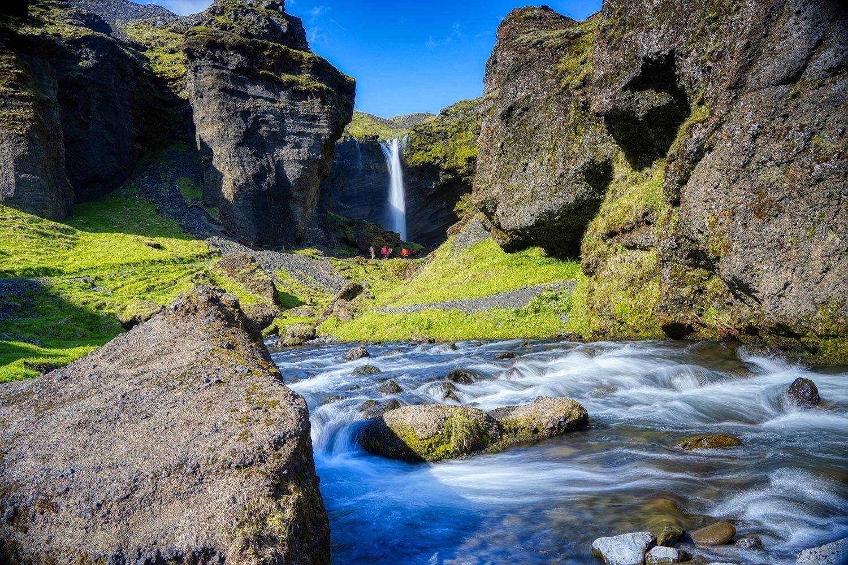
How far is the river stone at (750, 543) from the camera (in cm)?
485.9
